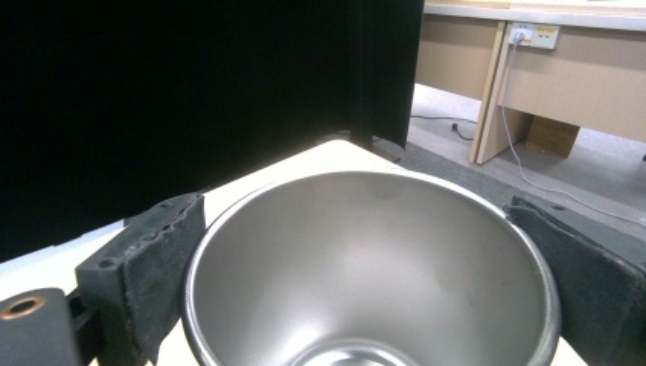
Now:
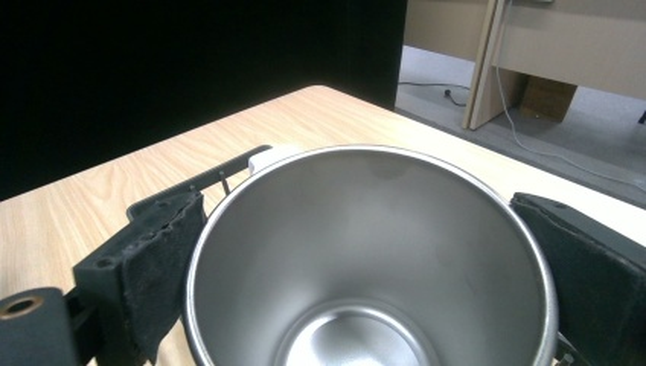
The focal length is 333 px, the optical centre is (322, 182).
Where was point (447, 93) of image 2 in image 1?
[454, 127]
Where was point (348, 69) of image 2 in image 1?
[360, 108]
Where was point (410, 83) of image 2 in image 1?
[420, 116]
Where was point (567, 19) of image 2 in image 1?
[568, 65]
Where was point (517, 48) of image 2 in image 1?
[521, 89]
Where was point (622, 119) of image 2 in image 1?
[626, 156]
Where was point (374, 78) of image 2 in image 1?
[384, 116]
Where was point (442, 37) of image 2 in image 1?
[450, 76]
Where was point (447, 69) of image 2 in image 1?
[454, 103]
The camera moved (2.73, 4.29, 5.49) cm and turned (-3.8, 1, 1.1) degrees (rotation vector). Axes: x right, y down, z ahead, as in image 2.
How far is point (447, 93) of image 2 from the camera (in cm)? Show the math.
Same point in image 1: (454, 127)
Lens distortion: small
Without the rotation = (454, 127) rotated by (3.8, -1, -1.1) degrees = (448, 102)
Disparity in y = 102 - 93 = 9 px, too small to triangulate
Depth by eye ≈ 202.8 cm
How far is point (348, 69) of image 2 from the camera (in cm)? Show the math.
Same point in image 1: (360, 108)
Lens distortion: small
Without the rotation = (360, 108) rotated by (3.8, -1, -1.1) degrees = (353, 84)
Disparity in y = 84 - 69 = 15 px
Pixels from centre = 84 - 182 = -98 px
Depth = (focal length · move down - pixels from centre · move ahead) / disparity = (333 · 4.29 - (-98) · 5.49) / 15 = (1428.57 - (-538.02)) / 15 = 1966.59 / 15 = 131.1 cm
